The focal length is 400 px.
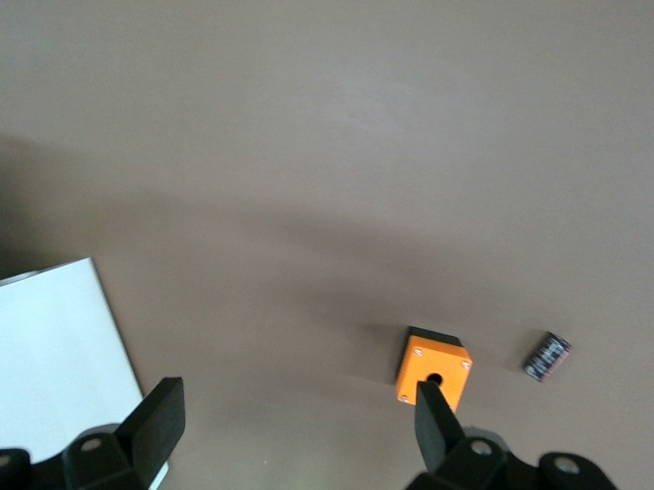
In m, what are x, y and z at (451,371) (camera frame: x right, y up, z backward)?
(0.147, -0.151, -0.477)

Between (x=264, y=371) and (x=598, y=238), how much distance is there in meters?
0.47

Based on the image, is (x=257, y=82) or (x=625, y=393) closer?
(x=257, y=82)

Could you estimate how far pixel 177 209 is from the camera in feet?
1.73

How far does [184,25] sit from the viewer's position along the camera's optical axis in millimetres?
476

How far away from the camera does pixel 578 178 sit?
47.2 centimetres

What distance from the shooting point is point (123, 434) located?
0.377ft

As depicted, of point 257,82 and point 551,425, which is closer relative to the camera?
point 257,82

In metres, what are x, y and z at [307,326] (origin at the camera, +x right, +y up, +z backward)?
(-0.031, -0.110, -0.545)

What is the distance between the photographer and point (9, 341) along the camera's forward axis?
40.6cm

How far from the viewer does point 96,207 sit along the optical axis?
536 mm

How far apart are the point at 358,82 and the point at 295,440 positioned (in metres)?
0.51

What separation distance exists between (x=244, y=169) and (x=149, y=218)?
150 mm

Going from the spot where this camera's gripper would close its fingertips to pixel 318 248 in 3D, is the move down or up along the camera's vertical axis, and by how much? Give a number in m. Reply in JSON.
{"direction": "up", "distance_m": 0.057}

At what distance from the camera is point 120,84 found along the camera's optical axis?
1.633 feet

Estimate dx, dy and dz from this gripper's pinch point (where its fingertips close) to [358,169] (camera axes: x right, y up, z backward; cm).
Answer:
(4.6, 15.5, -33.0)

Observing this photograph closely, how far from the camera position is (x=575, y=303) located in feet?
1.66

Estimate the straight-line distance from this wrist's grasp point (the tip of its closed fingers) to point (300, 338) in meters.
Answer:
0.39

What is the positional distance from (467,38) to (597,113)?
175mm

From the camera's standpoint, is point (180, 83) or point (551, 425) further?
point (551, 425)

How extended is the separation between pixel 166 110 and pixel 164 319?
28.5 cm

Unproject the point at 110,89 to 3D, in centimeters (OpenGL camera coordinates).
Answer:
(-27.9, 20.1, -50.0)

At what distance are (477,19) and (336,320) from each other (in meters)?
0.40

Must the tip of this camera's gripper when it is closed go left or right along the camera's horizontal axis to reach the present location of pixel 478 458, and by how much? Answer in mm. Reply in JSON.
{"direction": "right", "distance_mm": 49}

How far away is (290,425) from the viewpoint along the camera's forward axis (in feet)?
1.91
